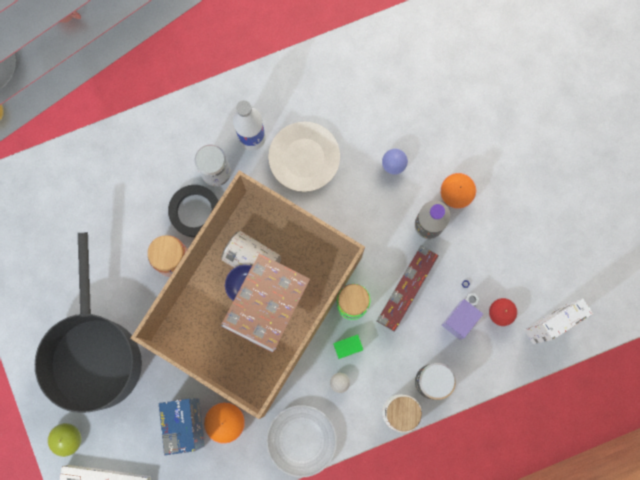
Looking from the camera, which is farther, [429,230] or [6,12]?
[6,12]

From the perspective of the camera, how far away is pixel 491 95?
214.7 centimetres

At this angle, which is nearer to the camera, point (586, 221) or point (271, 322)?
point (271, 322)

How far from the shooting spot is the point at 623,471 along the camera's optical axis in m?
2.33

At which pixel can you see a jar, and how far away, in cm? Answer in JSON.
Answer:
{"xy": [353, 301], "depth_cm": 196.1}

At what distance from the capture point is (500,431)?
2.84 metres

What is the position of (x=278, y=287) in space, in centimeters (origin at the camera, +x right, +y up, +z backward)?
(-8.5, -9.7, -197.0)

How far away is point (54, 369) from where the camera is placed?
2054 millimetres

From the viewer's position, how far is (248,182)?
1979 millimetres

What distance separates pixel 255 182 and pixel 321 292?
0.976 feet

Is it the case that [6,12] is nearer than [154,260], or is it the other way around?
[154,260]

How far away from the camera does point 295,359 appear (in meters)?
1.89

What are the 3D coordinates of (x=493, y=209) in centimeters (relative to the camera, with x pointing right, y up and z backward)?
(38.1, 6.7, -210.8)

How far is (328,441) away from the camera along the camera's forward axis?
2019 millimetres

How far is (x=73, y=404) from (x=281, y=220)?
0.59 m

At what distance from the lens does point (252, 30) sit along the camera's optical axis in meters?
3.03

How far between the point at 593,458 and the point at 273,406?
1.08 metres

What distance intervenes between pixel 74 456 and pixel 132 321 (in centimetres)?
30.7
